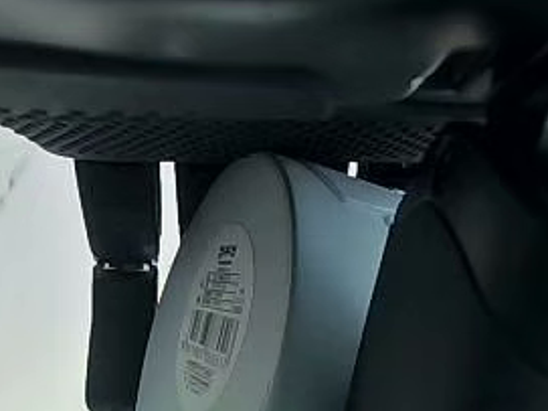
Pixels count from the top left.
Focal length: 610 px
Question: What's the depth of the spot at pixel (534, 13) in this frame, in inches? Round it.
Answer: Looks like 2 inches.

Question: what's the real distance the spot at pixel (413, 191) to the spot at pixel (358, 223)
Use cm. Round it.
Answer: It comes to 2 centimeters.

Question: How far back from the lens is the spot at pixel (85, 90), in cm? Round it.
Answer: About 6 centimeters from the camera.

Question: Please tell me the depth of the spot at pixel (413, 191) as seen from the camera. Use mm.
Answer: It's 71 millimeters away.

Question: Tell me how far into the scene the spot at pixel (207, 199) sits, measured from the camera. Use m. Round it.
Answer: About 0.12 meters.

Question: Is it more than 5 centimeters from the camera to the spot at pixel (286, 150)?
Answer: Yes

